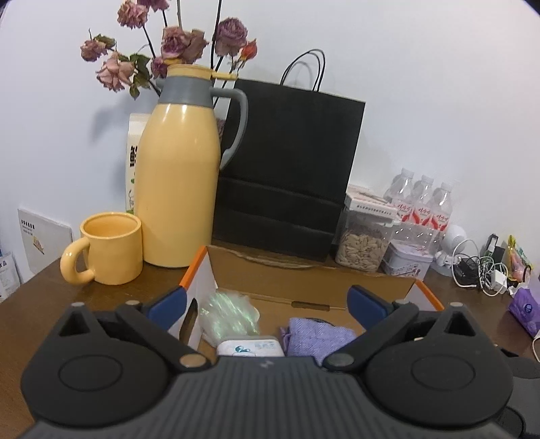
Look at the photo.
**Question:** camera to the small white packet located at (250,346) distance pls
Give it in cm. Digits only.
**Answer:** 21.7

**Question:** Could you estimate how far the small tin located at (407,262) is from the camera in cm? Digits only.
**Answer:** 47.9

**Question:** Which is closer to where the photo was taken from, the tall yellow thermos jug located at (179,182) or the yellow mug located at (110,248)?
**Answer:** yellow mug

**Question:** Please compute the straight-line distance between the yellow mug located at (110,248) and the tall yellow thermos jug located at (179,182). Give it in cm. Digits only.
**Answer:** 13.6

**Question:** From where this photo was taken, how far away is the open cardboard box located at (311,274) in cm? Digits only.
**Answer:** 34.2

**Question:** depth from camera for the black paper bag located at (287,169)
Give it in cm. Digits only.
**Answer:** 47.2

**Question:** Quick check: how far is the small tin located at (407,262) from the small white packet located at (250,346) in cm? Digits only.
**Answer:** 41.2

